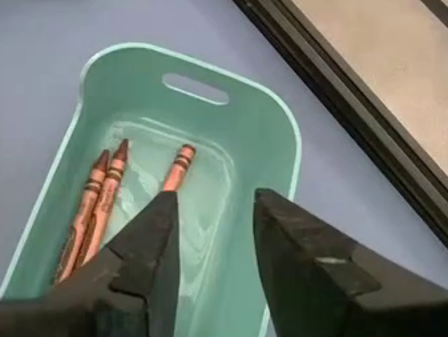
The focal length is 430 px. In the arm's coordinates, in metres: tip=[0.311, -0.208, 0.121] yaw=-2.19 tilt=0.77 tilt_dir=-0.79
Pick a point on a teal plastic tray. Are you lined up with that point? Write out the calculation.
Teal plastic tray: at (164, 101)
Where the gripper would land if lowered straight down: (158, 272)
Gap right in the image ≈ -0.002 m
Gap up in the image ≈ 0.083 m
Image right, in the arm's axes = (cos(yaw), sin(yaw)) = (cos(-2.19), sin(-2.19)) = (-0.580, -0.814)
Image up, in the arm's axes = (-sin(yaw), cos(yaw)) = (0.814, -0.580)
Move = gap right * image right + gap up * image up = -0.002 * (-0.580, -0.814) + 0.083 * (0.814, -0.580) = (0.069, -0.047) m
Goal = tip + move = (0.311, -0.208) + (0.069, -0.047) = (0.380, -0.255) m
Length of the move = sqrt(0.069^2 + (-0.047)^2) = 0.083 m
Lined up (within 0.02 m)? 0.083 >= 0.02, so no
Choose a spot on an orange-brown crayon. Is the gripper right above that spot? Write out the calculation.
Orange-brown crayon: at (104, 204)
Where the gripper would land if lowered straight down: (158, 272)
Gap right in the image ≈ -0.030 m
Gap up in the image ≈ 0.032 m
Image right, in the arm's axes = (cos(yaw), sin(yaw)) = (cos(-2.19), sin(-2.19)) = (-0.580, -0.814)
Image up, in the arm's axes = (-sin(yaw), cos(yaw)) = (0.814, -0.580)
Move = gap right * image right + gap up * image up = -0.030 * (-0.580, -0.814) + 0.032 * (0.814, -0.580) = (0.043, 0.006) m
Goal = tip + move = (0.311, -0.208) + (0.043, 0.006) = (0.354, -0.202) m
Length of the move = sqrt(0.043^2 + 0.006^2) = 0.043 m
Lined up (within 0.02 m)? 0.043 >= 0.02, so no
